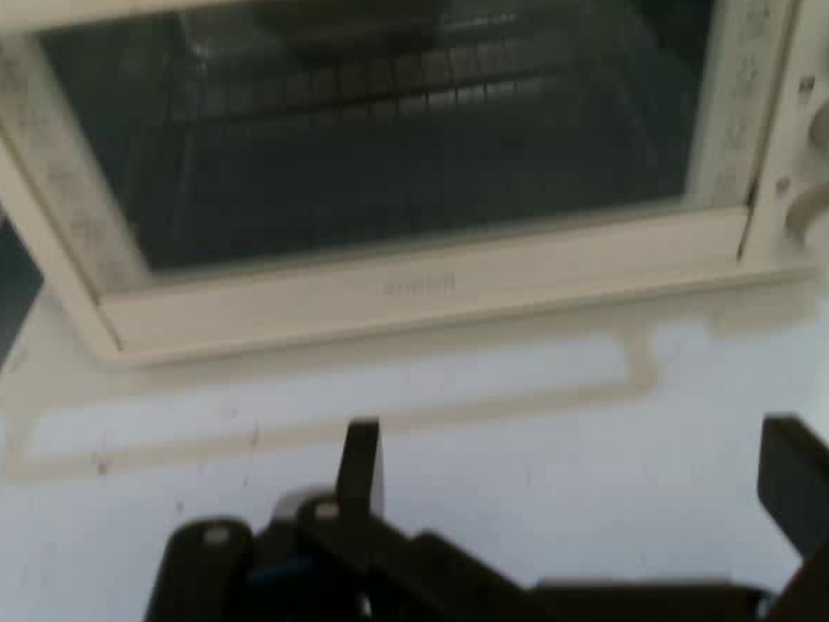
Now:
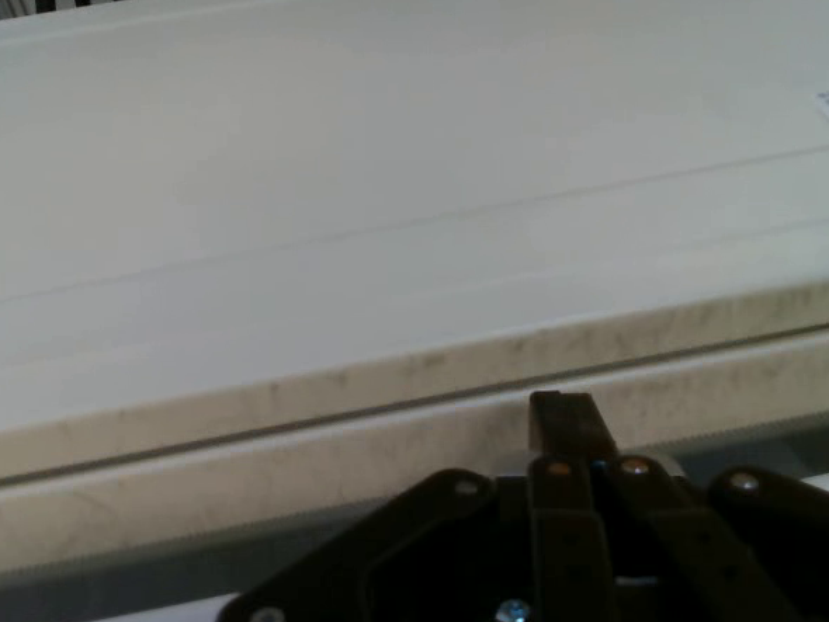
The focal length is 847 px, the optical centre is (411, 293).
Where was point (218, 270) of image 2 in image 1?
out of view
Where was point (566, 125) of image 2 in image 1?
out of view
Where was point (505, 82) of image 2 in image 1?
out of view
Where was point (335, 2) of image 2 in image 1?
out of view
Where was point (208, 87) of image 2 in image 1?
out of view
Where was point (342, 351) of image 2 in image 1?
out of view
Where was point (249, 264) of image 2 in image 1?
out of view
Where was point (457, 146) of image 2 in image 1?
out of view
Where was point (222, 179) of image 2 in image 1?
out of view
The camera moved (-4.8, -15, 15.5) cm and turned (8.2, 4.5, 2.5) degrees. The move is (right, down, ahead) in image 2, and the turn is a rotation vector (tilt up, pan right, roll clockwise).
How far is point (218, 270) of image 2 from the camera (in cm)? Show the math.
In image 1: out of view, so can't triangulate
Estimated depth ≈ 24.6 cm
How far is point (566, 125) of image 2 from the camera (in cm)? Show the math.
In image 1: out of view, so can't triangulate
Estimated depth ≈ 29.0 cm
